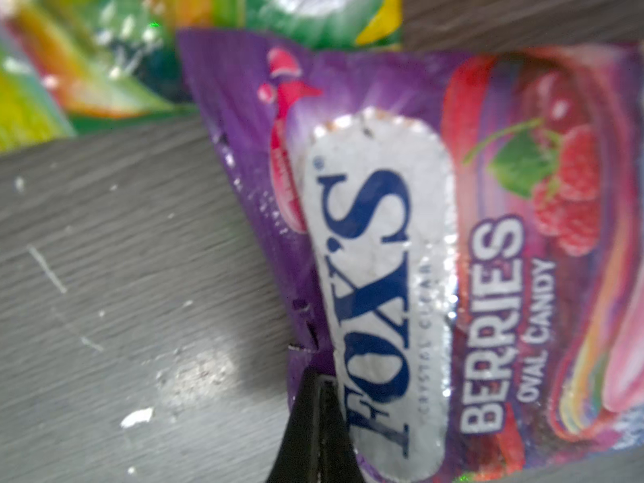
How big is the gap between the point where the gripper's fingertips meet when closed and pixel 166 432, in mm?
62

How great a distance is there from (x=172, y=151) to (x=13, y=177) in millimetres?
46

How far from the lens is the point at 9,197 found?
0.082m

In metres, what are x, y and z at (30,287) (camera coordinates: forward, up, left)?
(0.088, -0.014, 0.093)

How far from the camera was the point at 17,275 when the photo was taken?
8.7 cm

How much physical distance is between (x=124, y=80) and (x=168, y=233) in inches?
1.65

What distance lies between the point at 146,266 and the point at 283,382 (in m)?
0.061

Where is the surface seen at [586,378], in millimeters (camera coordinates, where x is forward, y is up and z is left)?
(67, -32, -67)

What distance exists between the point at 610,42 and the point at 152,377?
183 millimetres

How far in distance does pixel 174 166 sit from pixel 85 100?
0.084ft

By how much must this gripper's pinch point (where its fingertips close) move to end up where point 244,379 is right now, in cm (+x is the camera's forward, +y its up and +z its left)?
(0.6, 0.4, 2.9)

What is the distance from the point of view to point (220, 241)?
8.9cm

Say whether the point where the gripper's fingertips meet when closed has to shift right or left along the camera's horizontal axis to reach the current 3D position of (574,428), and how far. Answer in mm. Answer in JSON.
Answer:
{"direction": "right", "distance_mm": 68}

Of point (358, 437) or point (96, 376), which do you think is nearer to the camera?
point (358, 437)

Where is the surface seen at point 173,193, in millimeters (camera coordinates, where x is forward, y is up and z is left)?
(85, 14, 46)

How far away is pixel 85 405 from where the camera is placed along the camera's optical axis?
0.319 feet

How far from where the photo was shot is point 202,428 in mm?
102

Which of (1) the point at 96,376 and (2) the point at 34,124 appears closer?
(2) the point at 34,124

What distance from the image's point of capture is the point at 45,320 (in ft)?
0.296

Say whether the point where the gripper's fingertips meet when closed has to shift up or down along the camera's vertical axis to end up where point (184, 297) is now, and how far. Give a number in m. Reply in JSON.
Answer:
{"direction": "up", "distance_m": 0.034}

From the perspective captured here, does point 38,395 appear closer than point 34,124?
No

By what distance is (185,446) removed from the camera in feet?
0.339

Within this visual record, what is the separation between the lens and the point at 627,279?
0.198ft

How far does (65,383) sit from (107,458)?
32 millimetres

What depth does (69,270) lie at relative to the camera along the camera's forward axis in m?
0.088
